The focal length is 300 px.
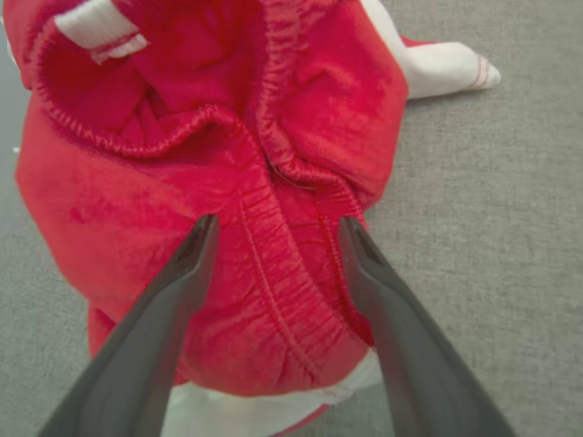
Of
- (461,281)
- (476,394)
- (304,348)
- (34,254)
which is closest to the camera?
(476,394)

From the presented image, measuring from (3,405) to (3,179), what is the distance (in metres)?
0.137

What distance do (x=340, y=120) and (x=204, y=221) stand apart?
56 mm

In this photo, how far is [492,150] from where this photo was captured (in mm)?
123

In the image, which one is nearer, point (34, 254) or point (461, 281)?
point (461, 281)

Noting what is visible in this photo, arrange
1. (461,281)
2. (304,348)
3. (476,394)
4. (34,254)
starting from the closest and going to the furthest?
(476,394) < (304,348) < (461,281) < (34,254)

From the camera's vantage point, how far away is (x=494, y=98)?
13.1cm

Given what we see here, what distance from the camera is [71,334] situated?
0.130 m

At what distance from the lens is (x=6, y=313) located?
0.141 meters

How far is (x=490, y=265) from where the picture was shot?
0.359 feet

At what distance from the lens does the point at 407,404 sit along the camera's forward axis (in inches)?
2.41

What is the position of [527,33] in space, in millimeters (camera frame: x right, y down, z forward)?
(112, -88, 140)

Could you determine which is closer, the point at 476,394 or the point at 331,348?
the point at 476,394

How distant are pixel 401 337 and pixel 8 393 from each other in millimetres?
180

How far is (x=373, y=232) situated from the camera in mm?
120

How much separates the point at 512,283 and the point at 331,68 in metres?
0.096

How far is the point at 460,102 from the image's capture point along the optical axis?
132mm

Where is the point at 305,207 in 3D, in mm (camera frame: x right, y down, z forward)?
(5, -4, 113)

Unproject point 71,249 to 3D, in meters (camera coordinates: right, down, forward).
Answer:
(-0.068, 0.010, 0.086)

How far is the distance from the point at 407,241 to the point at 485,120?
0.063 metres

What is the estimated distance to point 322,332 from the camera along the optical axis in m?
0.087

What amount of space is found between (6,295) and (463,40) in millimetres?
267
